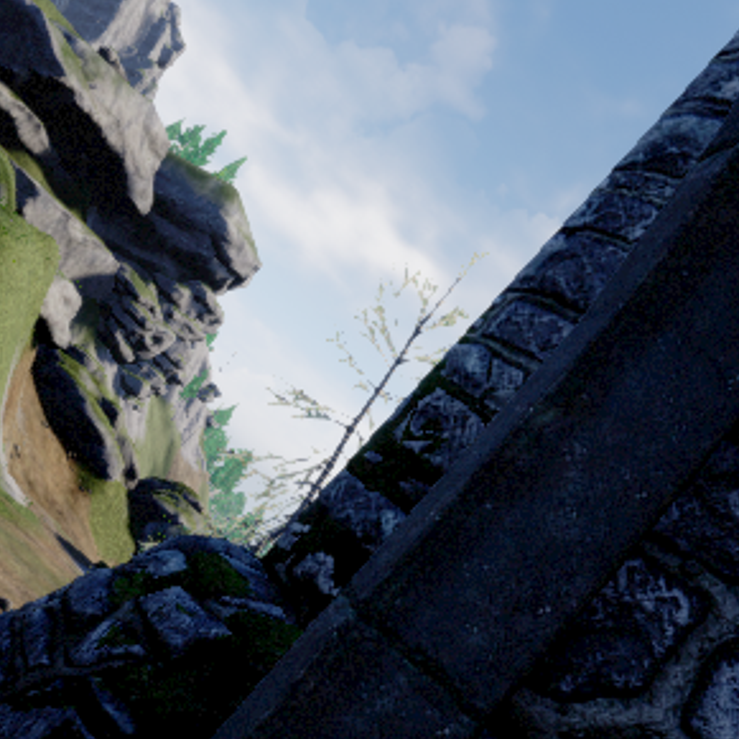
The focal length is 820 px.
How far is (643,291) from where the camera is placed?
1979 mm

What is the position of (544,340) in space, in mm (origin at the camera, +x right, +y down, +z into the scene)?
(1134, -173, 5450)

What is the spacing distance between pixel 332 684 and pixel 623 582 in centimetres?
70

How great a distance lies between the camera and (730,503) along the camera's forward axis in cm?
186

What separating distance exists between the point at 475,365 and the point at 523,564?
3823 mm

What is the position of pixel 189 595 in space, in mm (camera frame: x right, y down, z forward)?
(-1036, 1305, 4558)

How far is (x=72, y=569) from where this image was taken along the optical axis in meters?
21.4

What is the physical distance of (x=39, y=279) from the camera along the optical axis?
96.3 ft

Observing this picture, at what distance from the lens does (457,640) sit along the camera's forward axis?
5.65ft

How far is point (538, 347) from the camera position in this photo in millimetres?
5429

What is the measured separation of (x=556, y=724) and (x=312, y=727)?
1.71 ft

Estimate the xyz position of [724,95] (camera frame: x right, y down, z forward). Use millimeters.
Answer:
(2501, -1916, 6061)

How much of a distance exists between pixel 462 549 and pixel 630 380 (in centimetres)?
53

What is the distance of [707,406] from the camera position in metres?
1.88

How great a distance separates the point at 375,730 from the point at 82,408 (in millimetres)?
41157

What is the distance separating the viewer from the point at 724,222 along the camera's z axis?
77.2 inches

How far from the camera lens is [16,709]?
4.07 meters
